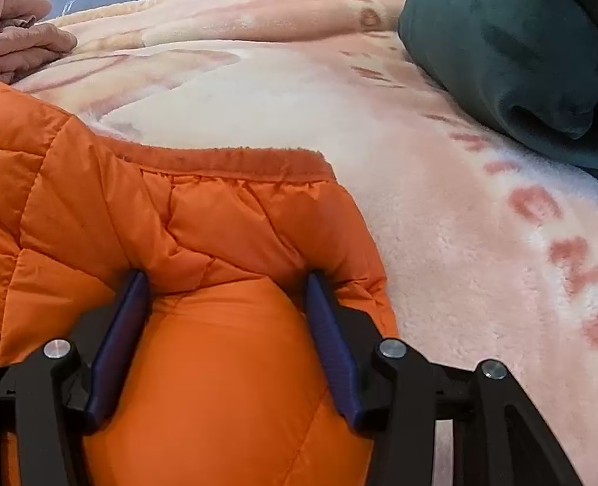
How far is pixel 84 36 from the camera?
386 millimetres

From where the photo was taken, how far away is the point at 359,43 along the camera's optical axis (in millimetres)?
352

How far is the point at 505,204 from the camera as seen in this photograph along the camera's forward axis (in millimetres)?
145

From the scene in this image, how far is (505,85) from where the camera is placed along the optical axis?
0.15m

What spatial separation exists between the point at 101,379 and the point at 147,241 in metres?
0.05

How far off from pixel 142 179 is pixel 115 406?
7.1 cm

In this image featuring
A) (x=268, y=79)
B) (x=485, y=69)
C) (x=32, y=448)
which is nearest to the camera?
(x=32, y=448)

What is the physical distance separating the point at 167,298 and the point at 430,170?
125mm

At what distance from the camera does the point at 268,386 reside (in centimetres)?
8.2

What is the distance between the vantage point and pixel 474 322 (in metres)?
0.11

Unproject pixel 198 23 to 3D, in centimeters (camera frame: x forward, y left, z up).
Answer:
(35.4, 11.1, 25.8)

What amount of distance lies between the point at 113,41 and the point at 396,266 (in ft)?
1.43

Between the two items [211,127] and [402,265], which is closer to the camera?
[402,265]

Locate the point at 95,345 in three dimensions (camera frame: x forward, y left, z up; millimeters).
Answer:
(74, 47, -26)

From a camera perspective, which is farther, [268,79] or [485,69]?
[268,79]

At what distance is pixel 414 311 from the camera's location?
0.12 meters

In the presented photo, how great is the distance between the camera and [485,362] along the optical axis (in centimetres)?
7.8

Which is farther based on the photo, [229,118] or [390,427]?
[229,118]

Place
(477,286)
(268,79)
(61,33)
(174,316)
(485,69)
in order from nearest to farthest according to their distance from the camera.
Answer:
1. (174,316)
2. (477,286)
3. (485,69)
4. (268,79)
5. (61,33)

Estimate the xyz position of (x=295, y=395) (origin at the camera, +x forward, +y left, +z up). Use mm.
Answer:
(84, 0, -38)

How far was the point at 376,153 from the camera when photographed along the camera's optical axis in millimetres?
163

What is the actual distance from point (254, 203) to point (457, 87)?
0.18m

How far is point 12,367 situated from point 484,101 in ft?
0.76
